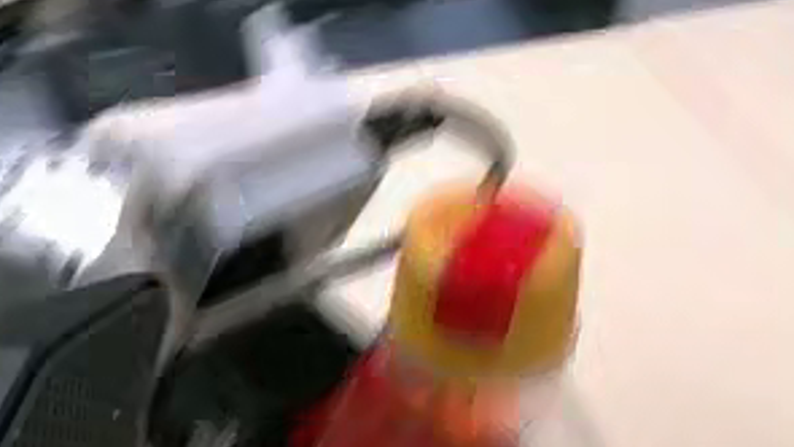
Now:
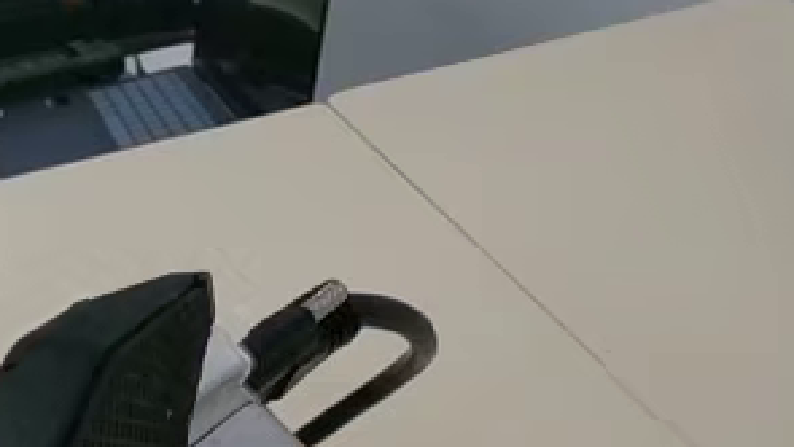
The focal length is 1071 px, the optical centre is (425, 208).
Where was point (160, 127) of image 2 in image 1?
[467, 42]
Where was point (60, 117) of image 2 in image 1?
[378, 25]
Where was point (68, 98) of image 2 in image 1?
[387, 8]
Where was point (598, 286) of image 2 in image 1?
out of view
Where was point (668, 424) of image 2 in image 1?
out of view
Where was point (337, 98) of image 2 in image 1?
[638, 24]
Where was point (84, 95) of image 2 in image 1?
[401, 7]
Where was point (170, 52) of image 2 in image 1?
out of view
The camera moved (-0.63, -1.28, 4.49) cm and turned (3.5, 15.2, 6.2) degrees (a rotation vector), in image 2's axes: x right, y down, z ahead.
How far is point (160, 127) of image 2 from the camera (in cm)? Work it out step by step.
Match in image 1: (467, 42)
Lens distortion: small
Corrected for the turn = (467, 42) rotated by (-3.5, -15.2, -6.2) degrees = (165, 117)
Shift in y = 117 - 127 = -10 px
Pixels from centre = 117 - 208 = -91 px
Depth = (focal length * move down - pixels from centre * move ahead) / shift = (1071 * (-1.28) - (-91) * 4.49) / (-10) = (-1370.88 - (-408.59)) / (-10) = -962.29 / (-10) = 96.2 cm
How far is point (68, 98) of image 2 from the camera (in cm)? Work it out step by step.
Match in image 1: (387, 8)
Lens distortion: small
Corrected for the turn = (387, 8) rotated by (-3.5, -15.2, -6.2) degrees = (76, 89)
Shift in y = 89 - 98 = -9 px, too small to triangulate
Depth by eye ≈ 100.3 cm
